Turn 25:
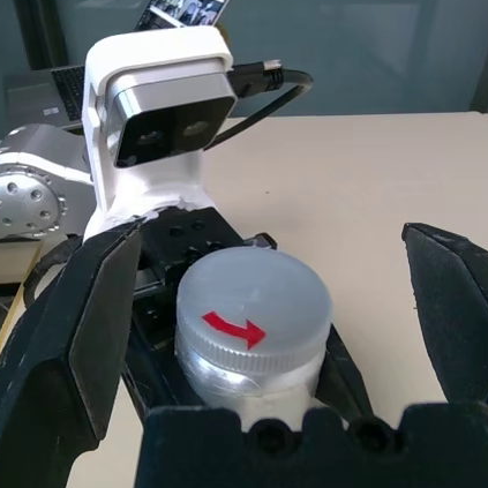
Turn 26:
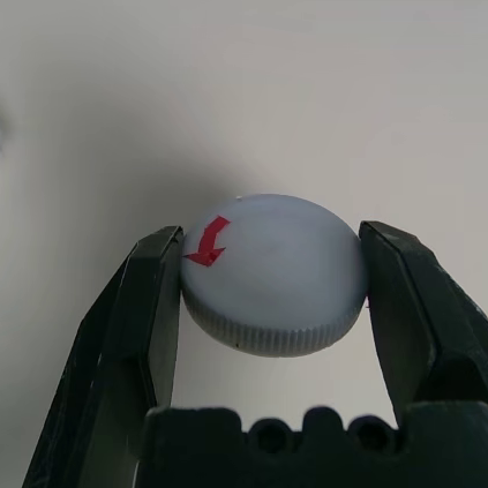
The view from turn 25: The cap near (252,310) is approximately 4.4 centimeters in width.
